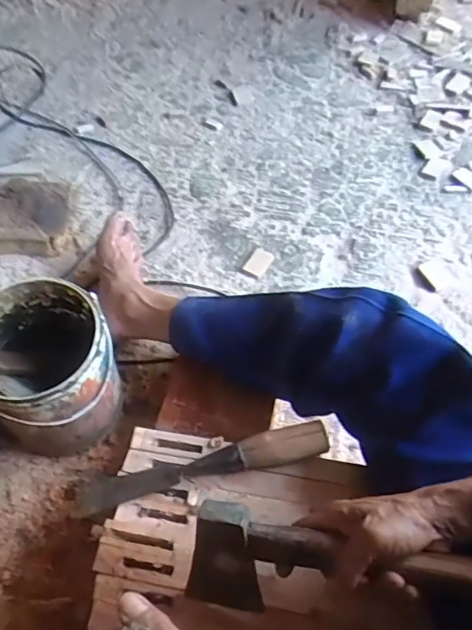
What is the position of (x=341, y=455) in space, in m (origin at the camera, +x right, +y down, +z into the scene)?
(0.147, 0.201, 0.752)

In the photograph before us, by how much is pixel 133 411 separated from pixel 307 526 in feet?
1.280

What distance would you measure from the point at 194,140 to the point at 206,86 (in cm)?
19.5

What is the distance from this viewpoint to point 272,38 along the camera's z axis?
1373mm

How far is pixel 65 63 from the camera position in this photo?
1.295 m

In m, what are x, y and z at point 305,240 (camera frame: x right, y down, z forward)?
(0.122, -0.128, 0.995)

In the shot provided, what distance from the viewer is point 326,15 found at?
142.7cm

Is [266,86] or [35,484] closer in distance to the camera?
[35,484]

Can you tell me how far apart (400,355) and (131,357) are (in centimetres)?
45.0

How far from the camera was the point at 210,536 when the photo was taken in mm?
470

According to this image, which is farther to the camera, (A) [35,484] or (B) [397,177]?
(B) [397,177]

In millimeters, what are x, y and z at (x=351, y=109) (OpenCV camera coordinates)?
(239, -428, 1215)

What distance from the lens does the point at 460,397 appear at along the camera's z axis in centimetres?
51.4

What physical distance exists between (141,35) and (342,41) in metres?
0.480

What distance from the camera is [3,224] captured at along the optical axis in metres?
0.957

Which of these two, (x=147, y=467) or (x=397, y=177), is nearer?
(x=147, y=467)

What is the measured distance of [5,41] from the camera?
1328 mm

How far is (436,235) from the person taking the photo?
3.310 feet

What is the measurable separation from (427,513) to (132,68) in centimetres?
120.2

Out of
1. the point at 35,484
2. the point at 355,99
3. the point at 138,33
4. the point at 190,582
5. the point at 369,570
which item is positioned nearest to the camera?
the point at 369,570

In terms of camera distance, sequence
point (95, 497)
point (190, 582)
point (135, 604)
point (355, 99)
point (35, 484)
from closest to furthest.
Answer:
point (135, 604) → point (190, 582) → point (95, 497) → point (35, 484) → point (355, 99)

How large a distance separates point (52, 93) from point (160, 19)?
0.364m

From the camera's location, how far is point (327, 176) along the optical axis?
1.093 metres
